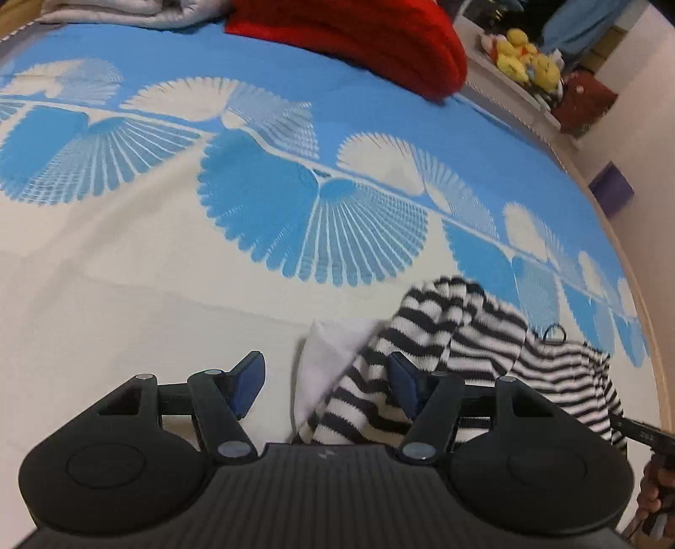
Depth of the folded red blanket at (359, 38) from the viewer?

527mm

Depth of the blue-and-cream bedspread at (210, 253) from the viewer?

237mm

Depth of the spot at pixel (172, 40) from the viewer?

410mm

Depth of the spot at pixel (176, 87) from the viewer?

335mm

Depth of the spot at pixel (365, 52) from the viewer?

561mm

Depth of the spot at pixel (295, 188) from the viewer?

311mm

